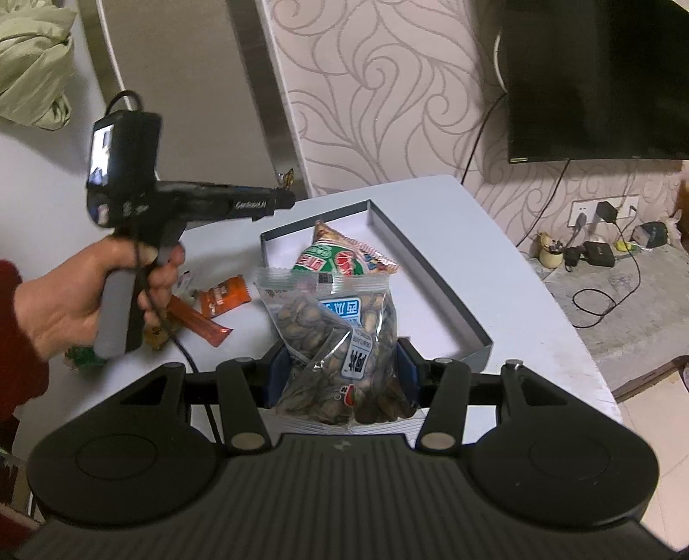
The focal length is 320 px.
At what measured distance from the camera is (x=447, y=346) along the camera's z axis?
0.30 m

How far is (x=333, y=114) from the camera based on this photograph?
0.63m

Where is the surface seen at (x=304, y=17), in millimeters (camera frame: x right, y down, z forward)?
(-76, -501, 490)

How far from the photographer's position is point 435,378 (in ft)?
0.31

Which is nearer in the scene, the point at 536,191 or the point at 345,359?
the point at 345,359

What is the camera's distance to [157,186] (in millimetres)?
191

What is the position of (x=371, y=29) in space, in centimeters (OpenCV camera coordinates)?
(5.8, -48.3, 51.3)

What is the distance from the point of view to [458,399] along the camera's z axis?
0.07 meters

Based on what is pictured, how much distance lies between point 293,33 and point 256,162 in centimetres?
28.8

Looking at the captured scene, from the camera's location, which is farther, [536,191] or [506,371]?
[536,191]

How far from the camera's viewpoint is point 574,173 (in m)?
0.70

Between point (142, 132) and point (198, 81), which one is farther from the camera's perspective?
point (198, 81)

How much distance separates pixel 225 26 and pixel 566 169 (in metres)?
0.89

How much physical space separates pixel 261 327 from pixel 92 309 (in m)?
0.21

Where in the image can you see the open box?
(435, 284)

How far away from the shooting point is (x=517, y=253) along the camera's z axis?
389mm

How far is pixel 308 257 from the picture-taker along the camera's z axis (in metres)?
0.33

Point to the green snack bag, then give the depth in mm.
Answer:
(339,258), 328 mm

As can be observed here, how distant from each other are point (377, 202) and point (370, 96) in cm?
25.2
